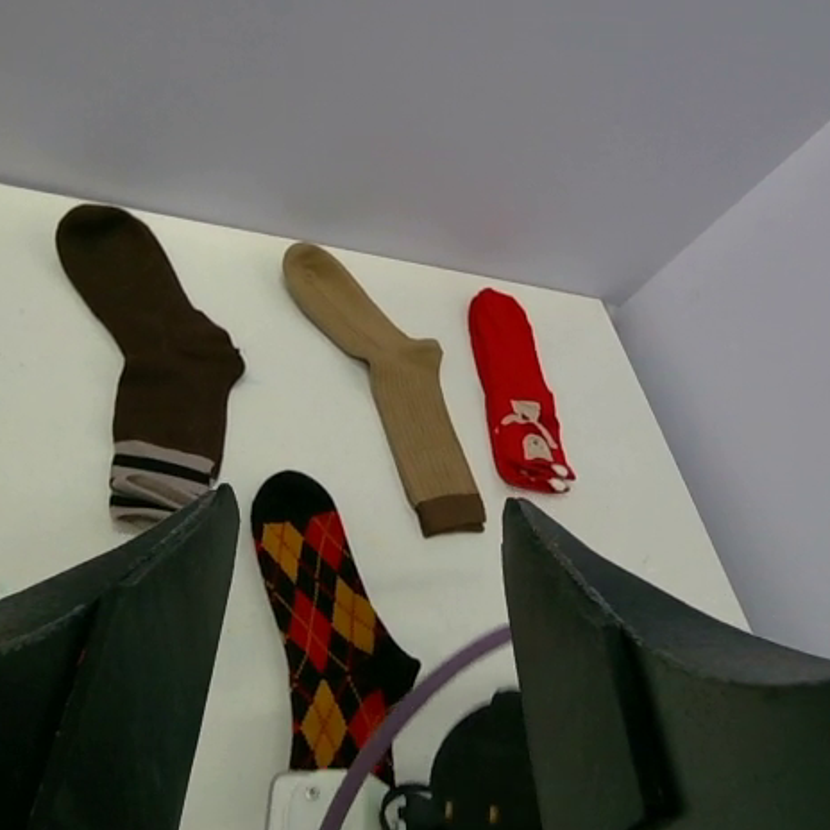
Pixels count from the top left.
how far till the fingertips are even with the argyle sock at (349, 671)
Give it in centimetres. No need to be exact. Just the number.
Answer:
10
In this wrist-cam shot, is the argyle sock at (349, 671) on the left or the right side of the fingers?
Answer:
left
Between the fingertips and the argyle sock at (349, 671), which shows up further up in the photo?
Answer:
the fingertips
